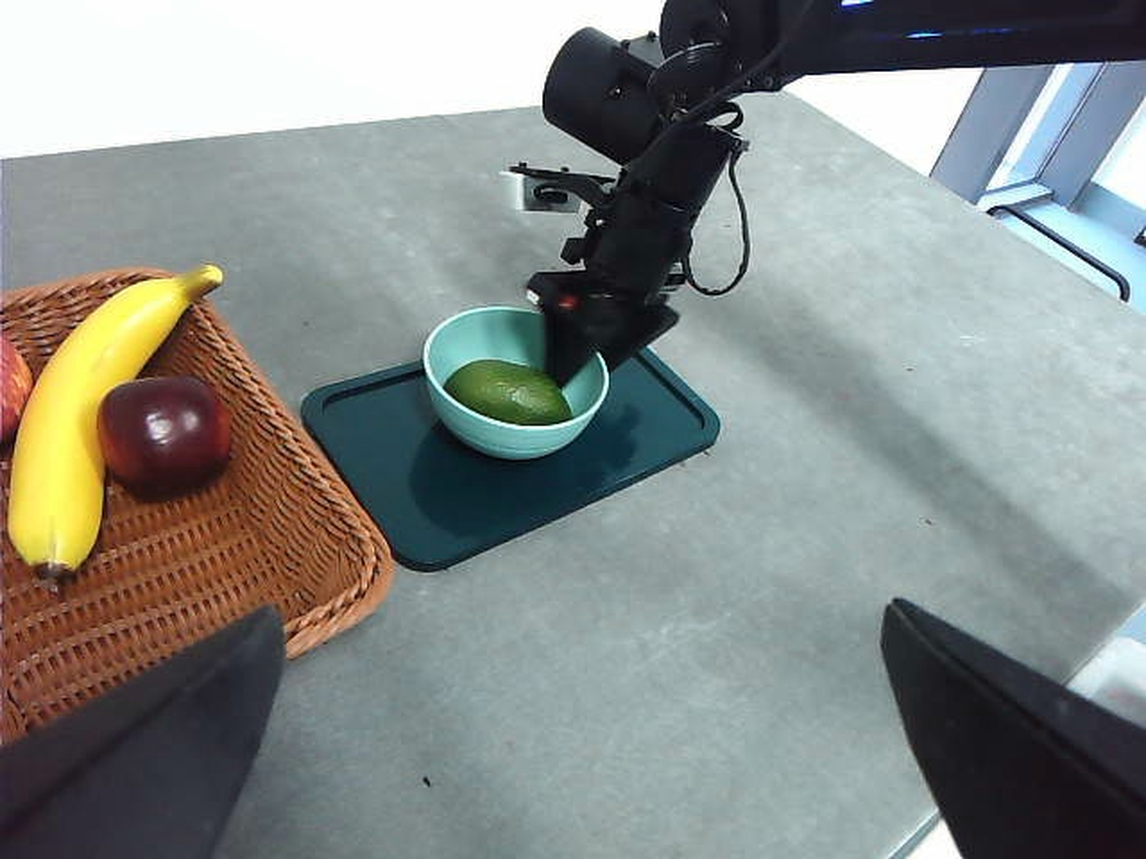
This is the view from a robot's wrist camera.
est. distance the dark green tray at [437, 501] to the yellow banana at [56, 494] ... 0.20m.
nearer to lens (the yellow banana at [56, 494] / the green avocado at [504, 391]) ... The yellow banana.
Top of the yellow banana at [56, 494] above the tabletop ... 0.08m.
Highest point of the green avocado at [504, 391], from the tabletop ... 0.05m.
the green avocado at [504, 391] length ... 0.08m.
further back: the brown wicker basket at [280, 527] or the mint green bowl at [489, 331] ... The mint green bowl.
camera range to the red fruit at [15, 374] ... 0.43m.
